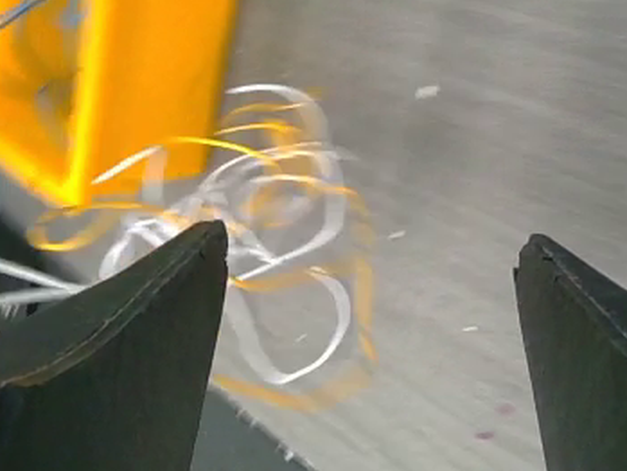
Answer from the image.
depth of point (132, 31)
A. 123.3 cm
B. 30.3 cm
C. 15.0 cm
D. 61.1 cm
B. 30.3 cm
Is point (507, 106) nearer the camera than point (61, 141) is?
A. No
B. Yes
B. Yes
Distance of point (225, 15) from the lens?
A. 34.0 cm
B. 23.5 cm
A. 34.0 cm
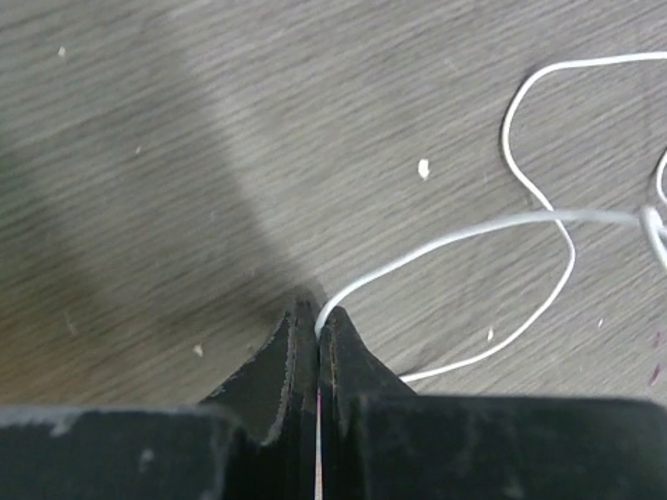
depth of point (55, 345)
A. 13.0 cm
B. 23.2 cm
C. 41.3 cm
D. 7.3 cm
A. 13.0 cm
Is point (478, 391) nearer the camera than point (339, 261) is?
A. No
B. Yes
A. No
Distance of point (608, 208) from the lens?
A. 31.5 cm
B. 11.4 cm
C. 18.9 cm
C. 18.9 cm
